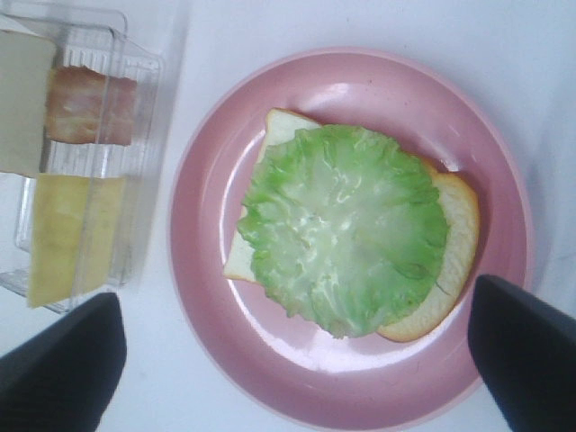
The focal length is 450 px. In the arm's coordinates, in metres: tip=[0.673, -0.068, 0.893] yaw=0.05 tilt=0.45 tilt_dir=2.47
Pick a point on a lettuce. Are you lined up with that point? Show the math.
Lettuce: at (345, 227)
Going straight down, the gripper lands at: (361, 243)
Offset right in the picture ≈ -0.010 m
Offset up in the picture ≈ 0.008 m
Picture right, in the arm's axes = (cos(yaw), sin(yaw)) = (cos(0.05), sin(0.05)) = (0.999, 0.050)
Picture up, in the arm's axes = (-sin(yaw), cos(yaw)) = (-0.050, 0.999)
Move = offset right × picture right + offset up × picture up = -0.010 × (0.999, 0.050) + 0.008 × (-0.050, 0.999) = (-0.010, 0.007) m
Goal = tip + move = (0.673, -0.068) + (-0.010, 0.007) = (0.663, -0.061) m
Distance to move = √((-0.010)² + 0.007²) = 0.012 m
Lined up (within 0.02 m)? 0.012 < 0.02, so yes
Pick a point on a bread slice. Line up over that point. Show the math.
Bread slice: at (459, 202)
Going straight down, the gripper lands at: (361, 243)
Offset right in the picture ≈ 0.046 m
Offset up in the picture ≈ 0.024 m
Picture right, in the arm's axes = (cos(yaw), sin(yaw)) = (cos(0.05), sin(0.05)) = (0.999, 0.050)
Picture up, in the arm's axes = (-sin(yaw), cos(yaw)) = (-0.050, 0.999)
Move = offset right × picture right + offset up × picture up = 0.046 × (0.999, 0.050) + 0.024 × (-0.050, 0.999) = (0.045, 0.026) m
Goal = tip + move = (0.673, -0.068) + (0.045, 0.026) = (0.718, -0.042) m
Distance to move = √(0.045² + 0.026²) = 0.052 m
Lined up before moving (within 0.02 m)? 0.052 ≥ 0.02, so no
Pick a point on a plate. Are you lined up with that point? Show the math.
Plate: at (322, 382)
Going straight down, the gripper lands at: (361, 243)
Offset right in the picture ≈ -0.027 m
Offset up in the picture ≈ -0.090 m
Picture right, in the arm's axes = (cos(yaw), sin(yaw)) = (cos(0.05), sin(0.05)) = (0.999, 0.050)
Picture up, in the arm's axes = (-sin(yaw), cos(yaw)) = (-0.050, 0.999)
Move = offset right × picture right + offset up × picture up = -0.027 × (0.999, 0.050) + (-0.090) × (-0.050, 0.999) = (-0.022, -0.091) m
Goal = tip + move = (0.673, -0.068) + (-0.022, -0.091) = (0.651, -0.159) m
Distance to move = √((-0.022)² + (-0.091)²) = 0.094 m
Lined up (within 0.02 m)? 0.094 ≥ 0.02, so no
